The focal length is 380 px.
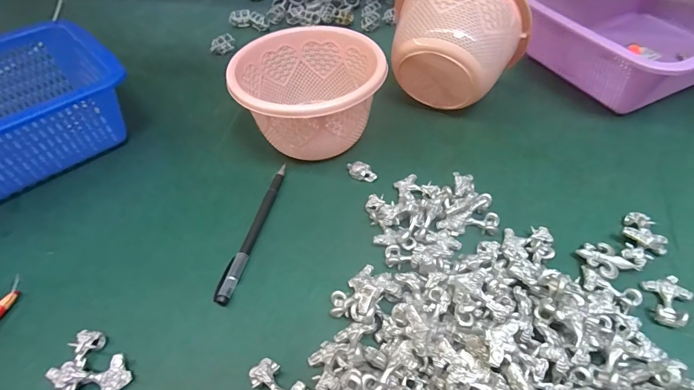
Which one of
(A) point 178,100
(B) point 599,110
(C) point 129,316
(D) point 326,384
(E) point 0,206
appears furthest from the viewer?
(A) point 178,100

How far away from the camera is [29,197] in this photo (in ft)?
1.26

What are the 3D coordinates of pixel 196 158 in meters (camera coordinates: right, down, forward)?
(-0.161, -0.039, 0.414)

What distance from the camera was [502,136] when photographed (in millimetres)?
408

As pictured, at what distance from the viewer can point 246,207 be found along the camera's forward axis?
1.183 ft

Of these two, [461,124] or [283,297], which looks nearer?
[283,297]

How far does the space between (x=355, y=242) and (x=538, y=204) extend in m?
0.18

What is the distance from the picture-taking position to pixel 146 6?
0.67 metres

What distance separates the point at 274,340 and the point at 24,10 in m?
0.96

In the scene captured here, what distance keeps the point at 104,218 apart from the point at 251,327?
0.18 metres

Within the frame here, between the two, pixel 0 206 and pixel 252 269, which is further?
pixel 0 206

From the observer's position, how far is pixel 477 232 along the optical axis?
32.8cm

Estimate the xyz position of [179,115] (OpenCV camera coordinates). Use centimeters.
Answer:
(-20.2, -9.5, 46.7)

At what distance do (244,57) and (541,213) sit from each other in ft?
1.06

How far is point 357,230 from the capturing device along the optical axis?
33.8cm

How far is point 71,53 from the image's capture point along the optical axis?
1.550ft

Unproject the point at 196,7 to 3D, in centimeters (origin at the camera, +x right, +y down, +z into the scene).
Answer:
(-26.2, -32.7, 67.9)

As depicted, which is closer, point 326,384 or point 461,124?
point 326,384

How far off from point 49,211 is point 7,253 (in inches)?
1.87

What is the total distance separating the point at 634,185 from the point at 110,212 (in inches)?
19.57

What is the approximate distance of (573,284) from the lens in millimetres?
274

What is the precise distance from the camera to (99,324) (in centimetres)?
29.1

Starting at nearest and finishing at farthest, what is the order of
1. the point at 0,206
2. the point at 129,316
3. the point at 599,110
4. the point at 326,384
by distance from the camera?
the point at 326,384, the point at 129,316, the point at 0,206, the point at 599,110
